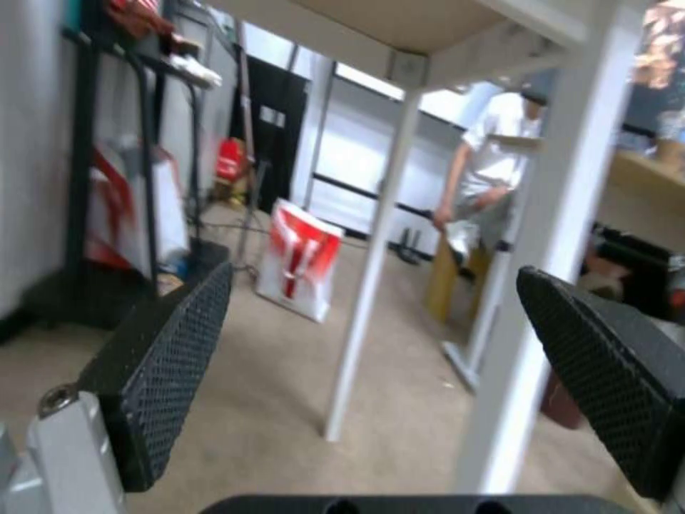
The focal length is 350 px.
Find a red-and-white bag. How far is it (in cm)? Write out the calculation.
Location: (298, 263)
Endpoints: (265, 253), (334, 268)
Apparent size = √((334 − 265)² + (268 − 253)²) = 71 px
Real size ≈ 29.3 cm
Depth = focal length × real size / apparent size = 350 × 29.3 / 71 = 144.4 cm
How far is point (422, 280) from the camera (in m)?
2.637
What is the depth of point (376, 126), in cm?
296.9
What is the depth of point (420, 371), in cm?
141.5
